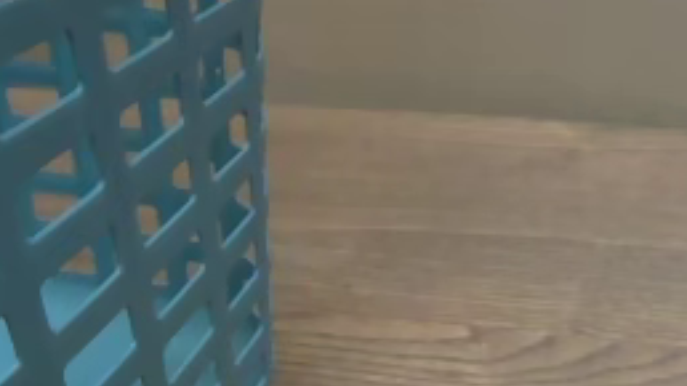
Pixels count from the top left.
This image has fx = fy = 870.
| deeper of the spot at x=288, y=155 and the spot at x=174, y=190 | the spot at x=288, y=155 |
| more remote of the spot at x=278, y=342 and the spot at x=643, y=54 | the spot at x=643, y=54 |
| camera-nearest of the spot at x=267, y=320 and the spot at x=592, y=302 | the spot at x=267, y=320 |
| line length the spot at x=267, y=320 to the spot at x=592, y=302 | 18.4 cm |
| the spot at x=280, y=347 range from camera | 41.7 cm |
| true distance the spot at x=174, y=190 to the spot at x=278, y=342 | 18.5 cm |
